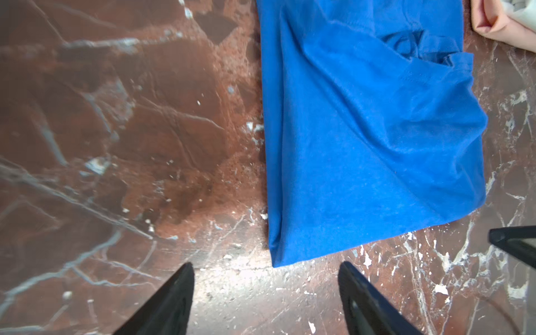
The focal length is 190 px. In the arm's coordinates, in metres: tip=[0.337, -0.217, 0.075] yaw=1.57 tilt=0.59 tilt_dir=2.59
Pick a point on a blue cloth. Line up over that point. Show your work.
Blue cloth: pixel (375, 117)
Where the gripper would land: (239, 234)
Offset right in the picture ≈ 0.113 m
Offset up in the picture ≈ 0.093 m
Picture right, in the arm's axes = (cos(yaw), sin(yaw)) = (cos(1.57), sin(1.57)) = (0.001, 1.000)
Picture up, in the arm's axes = (-sin(yaw), cos(yaw)) = (-1.000, 0.001)
Move = offset right × picture right + offset up × picture up = 0.113 × (0.001, 1.000) + 0.093 × (-1.000, 0.001) = (-0.093, 0.113) m
Goal = tip + move = (0.337, -0.217) + (-0.093, 0.113) = (0.244, -0.104) m
Distance to move = √((-0.093)² + 0.113²) = 0.146 m
Lined up before moving (within 0.02 m)? 0.146 ≥ 0.02, so no
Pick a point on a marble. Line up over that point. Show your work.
Marble: pixel (133, 168)
Where the gripper would land: (239, 234)
Offset right in the picture ≈ -0.075 m
Offset up in the picture ≈ 0.051 m
Picture right, in the arm's axes = (cos(yaw), sin(yaw)) = (cos(1.57), sin(1.57)) = (0.001, 1.000)
Picture up, in the arm's axes = (-sin(yaw), cos(yaw)) = (-1.000, 0.001)
Move = offset right × picture right + offset up × picture up = -0.075 × (0.001, 1.000) + 0.051 × (-1.000, 0.001) = (-0.051, -0.075) m
Goal = tip + move = (0.337, -0.217) + (-0.051, -0.075) = (0.286, -0.292) m
Distance to move = √((-0.051)² + (-0.075)²) = 0.091 m
Lined up before moving (within 0.02 m)? 0.091 ≥ 0.02, so no
